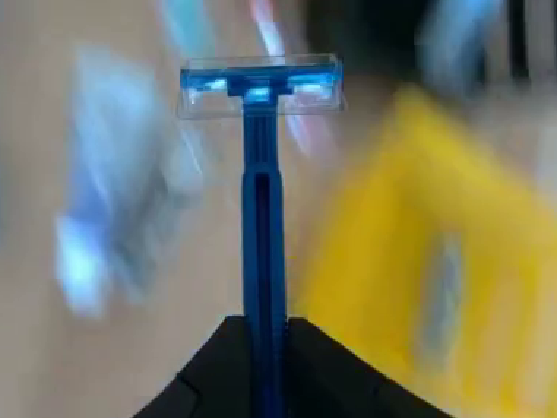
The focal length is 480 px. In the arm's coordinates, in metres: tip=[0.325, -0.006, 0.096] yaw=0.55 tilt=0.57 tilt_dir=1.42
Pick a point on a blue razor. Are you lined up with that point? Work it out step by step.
Blue razor: pixel (259, 218)
Going straight down, the gripper lands at: (153, 316)
Offset right in the image ≈ -0.007 m (measured in the arm's xy plane; from this camera angle, the point appears right of the landing spot)
Offset up in the image ≈ 0.027 m
Image right, in the arm's axes = (cos(yaw), sin(yaw)) = (cos(0.55), sin(0.55)) = (0.853, 0.523)
Image up, in the arm's axes = (-sin(yaw), cos(yaw)) = (-0.523, 0.853)
Move = offset right * image right + offset up * image up = -0.007 * (0.853, 0.523) + 0.027 * (-0.523, 0.853) = (-0.020, 0.019) m
New position = tip + move = (0.325, -0.006) + (-0.020, 0.019) = (0.305, 0.013) m
Length of the move = sqrt((-0.020)^2 + 0.019^2) = 0.028 m
Lined up (within 0.02 m)? 0.028 >= 0.02, so no
